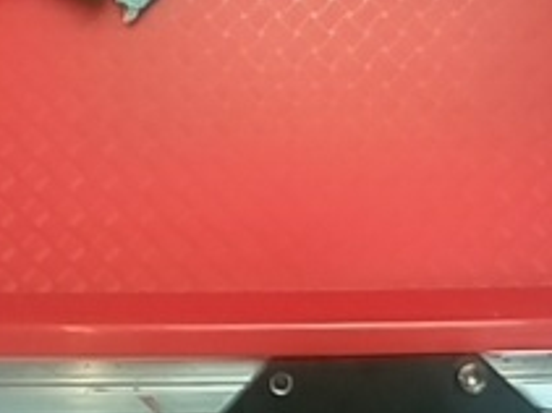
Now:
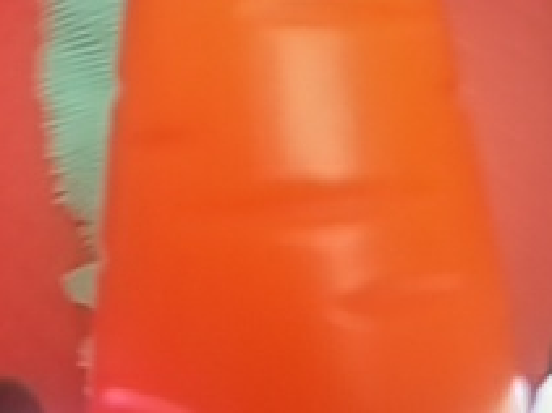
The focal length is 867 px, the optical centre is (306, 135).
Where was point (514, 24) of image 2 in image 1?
out of view
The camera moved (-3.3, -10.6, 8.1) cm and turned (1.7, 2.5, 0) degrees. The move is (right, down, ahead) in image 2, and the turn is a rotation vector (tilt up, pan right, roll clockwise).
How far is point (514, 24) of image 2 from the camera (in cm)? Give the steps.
Match in image 1: out of view, so can't triangulate
Estimated depth: about 21.8 cm
